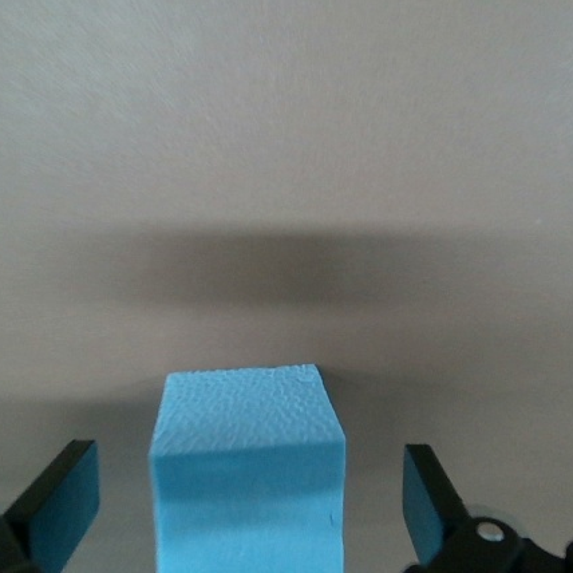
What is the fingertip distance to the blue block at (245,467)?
0.4 inches
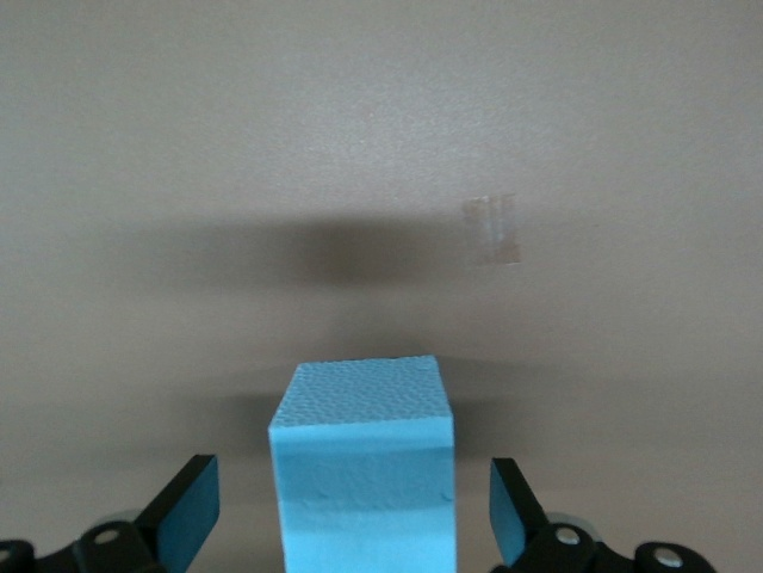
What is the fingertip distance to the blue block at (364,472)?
0.8 inches
